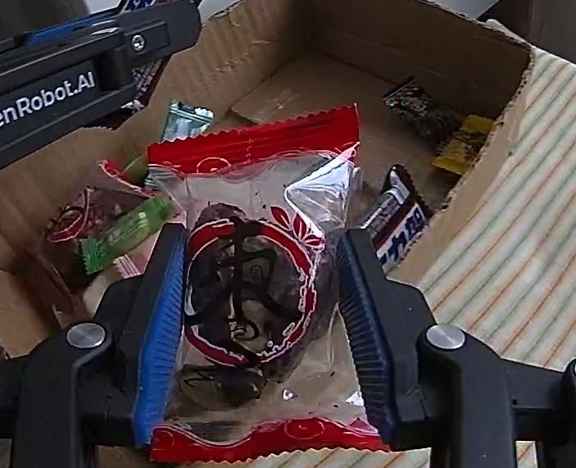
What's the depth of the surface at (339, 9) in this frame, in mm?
291 mm
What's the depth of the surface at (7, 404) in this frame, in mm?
68 mm
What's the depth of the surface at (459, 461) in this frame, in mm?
59 mm
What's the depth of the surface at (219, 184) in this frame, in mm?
118 mm
